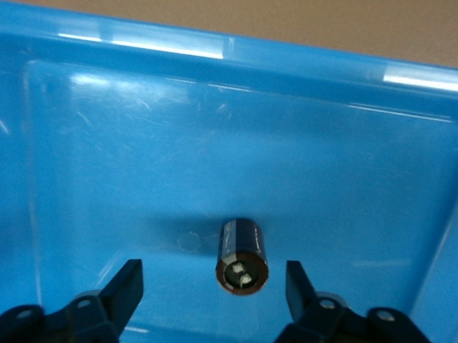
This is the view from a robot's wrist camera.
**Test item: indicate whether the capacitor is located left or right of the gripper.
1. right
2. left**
1

